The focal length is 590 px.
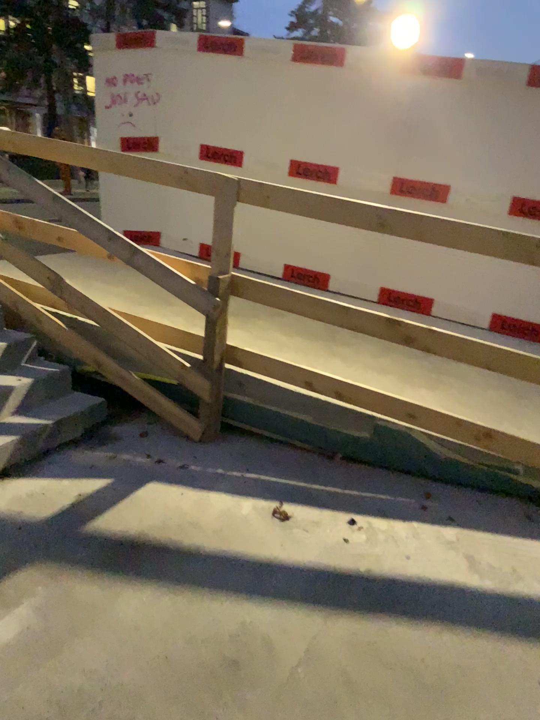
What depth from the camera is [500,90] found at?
4.70 metres

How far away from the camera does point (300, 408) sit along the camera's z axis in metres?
3.38

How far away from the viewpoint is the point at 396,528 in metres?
2.69

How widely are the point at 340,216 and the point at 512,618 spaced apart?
1934 mm

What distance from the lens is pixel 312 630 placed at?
2.07 m

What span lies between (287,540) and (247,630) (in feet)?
1.90

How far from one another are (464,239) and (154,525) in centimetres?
194

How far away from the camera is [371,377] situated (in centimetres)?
372

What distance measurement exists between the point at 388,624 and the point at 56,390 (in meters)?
2.53

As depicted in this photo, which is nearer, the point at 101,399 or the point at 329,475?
the point at 329,475

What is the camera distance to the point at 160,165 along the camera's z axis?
334 centimetres

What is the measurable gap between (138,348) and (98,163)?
1110 millimetres

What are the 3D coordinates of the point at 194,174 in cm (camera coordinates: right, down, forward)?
(-41, -98, 327)

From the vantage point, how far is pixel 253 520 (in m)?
2.76

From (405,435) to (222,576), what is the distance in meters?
1.29

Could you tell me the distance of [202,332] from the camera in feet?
11.5

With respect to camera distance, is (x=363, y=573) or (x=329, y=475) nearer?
(x=363, y=573)

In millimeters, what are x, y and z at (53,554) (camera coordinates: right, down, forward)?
(-900, 843, 2484)

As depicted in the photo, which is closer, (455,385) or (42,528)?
(42,528)

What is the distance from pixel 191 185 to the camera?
3273 millimetres

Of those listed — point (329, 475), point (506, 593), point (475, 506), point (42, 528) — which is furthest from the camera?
point (329, 475)

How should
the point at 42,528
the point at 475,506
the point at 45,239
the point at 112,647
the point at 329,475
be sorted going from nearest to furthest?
the point at 112,647 < the point at 42,528 < the point at 475,506 < the point at 329,475 < the point at 45,239

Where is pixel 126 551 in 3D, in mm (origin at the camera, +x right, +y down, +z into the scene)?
(-602, 842, 2516)
